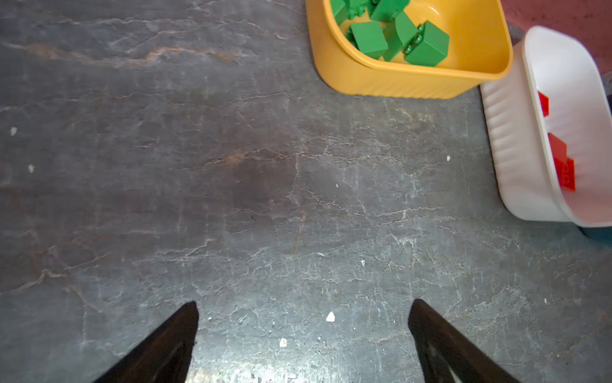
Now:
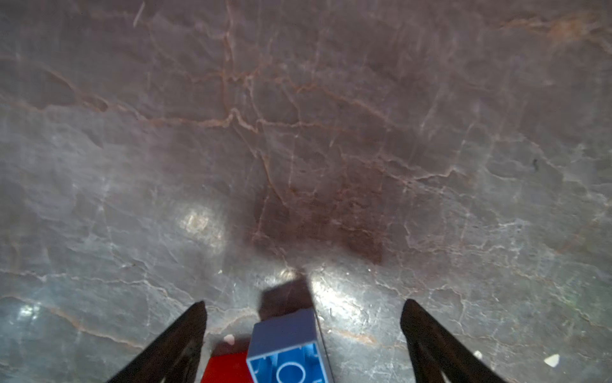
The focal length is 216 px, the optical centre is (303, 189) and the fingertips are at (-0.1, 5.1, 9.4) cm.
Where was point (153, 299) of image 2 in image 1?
out of view
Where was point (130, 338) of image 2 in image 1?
out of view
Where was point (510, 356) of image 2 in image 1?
[304, 329]
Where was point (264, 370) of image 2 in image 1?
out of view
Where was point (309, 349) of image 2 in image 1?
out of view
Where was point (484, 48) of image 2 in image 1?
[196, 180]
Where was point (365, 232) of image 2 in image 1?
[167, 301]
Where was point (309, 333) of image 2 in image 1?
out of view
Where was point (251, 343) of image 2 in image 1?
out of view
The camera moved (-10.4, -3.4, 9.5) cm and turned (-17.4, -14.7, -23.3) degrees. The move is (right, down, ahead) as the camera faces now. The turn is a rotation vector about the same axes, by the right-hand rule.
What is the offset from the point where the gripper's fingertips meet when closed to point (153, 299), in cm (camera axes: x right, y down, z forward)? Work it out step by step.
Same point in image 1: out of view, so can't triangulate
Depth ≈ 11.2 cm
Right of the camera ≈ -7.8 cm
Down from the camera ≈ 5.3 cm
Offset = (right, down, depth) − fingertips = (-7.8, 5.3, 11.2) − (-0.1, 5.1, 9.4) = (-7.7, 0.2, 1.8) cm
Between the fingers? no
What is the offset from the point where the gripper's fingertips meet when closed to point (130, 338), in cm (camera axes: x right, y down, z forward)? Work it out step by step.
Same point in image 1: out of view, so can't triangulate
Depth ≈ 11.6 cm
Right of the camera ≈ -9.3 cm
Down from the camera ≈ 7.5 cm
Offset = (right, down, depth) − fingertips = (-9.3, 7.5, 11.6) − (-0.1, 5.1, 9.4) = (-9.2, 2.4, 2.2) cm
Between the fingers? no
